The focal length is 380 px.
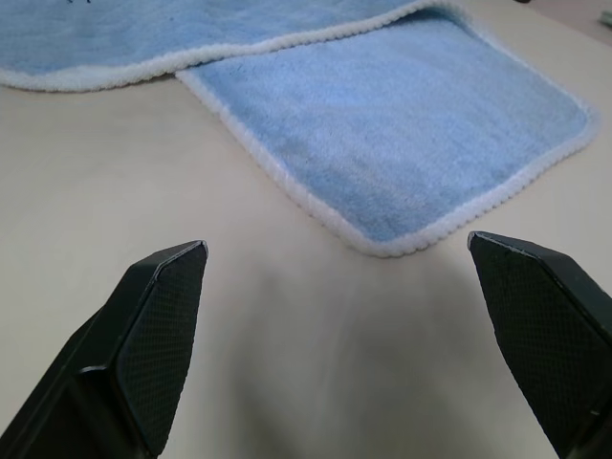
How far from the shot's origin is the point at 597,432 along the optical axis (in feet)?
0.20

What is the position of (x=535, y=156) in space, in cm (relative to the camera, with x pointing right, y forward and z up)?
(13.2, 21.1, 4.1)

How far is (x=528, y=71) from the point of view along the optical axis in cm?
27.3

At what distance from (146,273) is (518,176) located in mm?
196

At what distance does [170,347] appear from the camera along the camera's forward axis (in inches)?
2.90

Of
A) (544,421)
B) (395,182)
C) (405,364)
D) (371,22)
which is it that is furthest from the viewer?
(371,22)

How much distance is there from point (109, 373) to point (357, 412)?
85 mm

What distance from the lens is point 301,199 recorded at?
0.551ft

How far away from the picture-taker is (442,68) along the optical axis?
0.836 feet

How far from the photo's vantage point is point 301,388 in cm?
12.0

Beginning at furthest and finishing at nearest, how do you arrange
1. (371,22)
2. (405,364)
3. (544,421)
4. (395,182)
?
(371,22) > (395,182) > (405,364) > (544,421)

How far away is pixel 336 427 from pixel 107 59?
215 millimetres

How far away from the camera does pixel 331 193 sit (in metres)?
0.17

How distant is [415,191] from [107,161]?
14.1 cm

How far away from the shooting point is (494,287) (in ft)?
0.29

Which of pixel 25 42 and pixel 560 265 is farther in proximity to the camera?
pixel 25 42

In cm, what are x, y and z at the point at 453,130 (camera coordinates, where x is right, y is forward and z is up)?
(8.6, 21.2, 5.6)

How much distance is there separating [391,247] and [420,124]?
9.0 centimetres

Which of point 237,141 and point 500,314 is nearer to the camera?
point 500,314

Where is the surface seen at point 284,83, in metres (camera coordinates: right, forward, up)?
(-0.010, 0.217, 0.084)

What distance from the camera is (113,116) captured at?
0.19m

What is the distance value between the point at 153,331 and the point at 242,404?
0.196 feet

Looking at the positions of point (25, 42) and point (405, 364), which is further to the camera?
point (25, 42)
